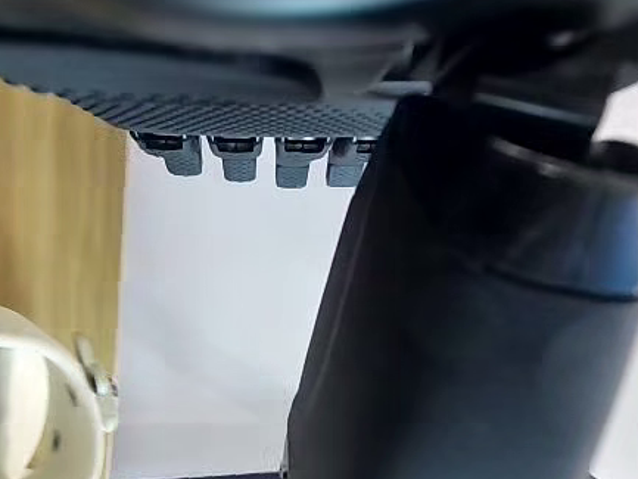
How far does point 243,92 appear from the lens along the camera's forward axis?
0.208 feet

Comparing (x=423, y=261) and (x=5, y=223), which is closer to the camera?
(x=423, y=261)

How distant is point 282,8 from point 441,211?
0.028 m

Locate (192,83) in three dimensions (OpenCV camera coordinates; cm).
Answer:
(-1.8, -2.2, 6.1)

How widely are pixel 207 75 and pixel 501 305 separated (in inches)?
1.83

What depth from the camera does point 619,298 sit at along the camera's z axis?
4.8 centimetres

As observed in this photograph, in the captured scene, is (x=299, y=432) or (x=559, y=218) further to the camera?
(x=299, y=432)

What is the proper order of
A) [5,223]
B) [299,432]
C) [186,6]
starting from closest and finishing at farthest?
1. [186,6]
2. [299,432]
3. [5,223]

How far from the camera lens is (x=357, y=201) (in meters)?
0.061

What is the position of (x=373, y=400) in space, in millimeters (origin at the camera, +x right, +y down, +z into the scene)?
(7, 20, 55)

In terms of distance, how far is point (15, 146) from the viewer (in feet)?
0.629

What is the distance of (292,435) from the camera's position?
2.76 inches

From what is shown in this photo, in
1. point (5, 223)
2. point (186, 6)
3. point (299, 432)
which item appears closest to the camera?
point (186, 6)

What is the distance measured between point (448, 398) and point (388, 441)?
0.033ft

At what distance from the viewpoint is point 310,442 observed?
64mm

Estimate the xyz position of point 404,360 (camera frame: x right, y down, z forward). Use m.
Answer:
(0.010, 0.014, 0.052)

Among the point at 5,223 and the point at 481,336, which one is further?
the point at 5,223

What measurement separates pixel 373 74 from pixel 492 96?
0.049 feet

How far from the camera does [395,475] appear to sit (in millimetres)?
56

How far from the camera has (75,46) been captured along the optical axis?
5.1 centimetres

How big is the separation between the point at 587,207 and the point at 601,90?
14 millimetres

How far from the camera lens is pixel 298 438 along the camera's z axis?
68 mm
